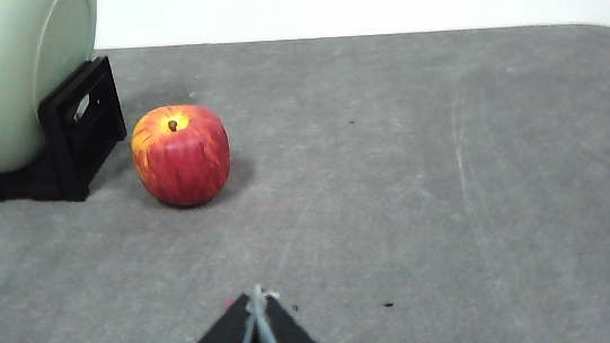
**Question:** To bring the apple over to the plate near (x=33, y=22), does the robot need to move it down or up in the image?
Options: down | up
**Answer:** up

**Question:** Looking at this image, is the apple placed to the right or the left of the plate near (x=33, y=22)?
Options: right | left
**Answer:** right

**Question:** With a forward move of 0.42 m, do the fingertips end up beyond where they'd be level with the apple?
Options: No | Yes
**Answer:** Yes

